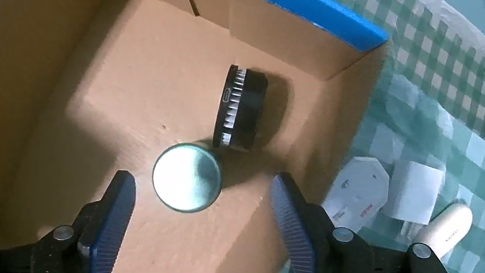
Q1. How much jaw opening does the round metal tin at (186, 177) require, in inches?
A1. The round metal tin at (186, 177): about 1.7 inches.

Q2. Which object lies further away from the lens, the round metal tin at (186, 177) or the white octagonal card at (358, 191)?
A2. The more distant is the white octagonal card.

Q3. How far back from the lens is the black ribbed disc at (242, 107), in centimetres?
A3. About 17.7 centimetres.

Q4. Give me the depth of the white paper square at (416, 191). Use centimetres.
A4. I'd say 18.5 centimetres.

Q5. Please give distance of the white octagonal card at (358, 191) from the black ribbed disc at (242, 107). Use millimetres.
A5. Roughly 122 millimetres.

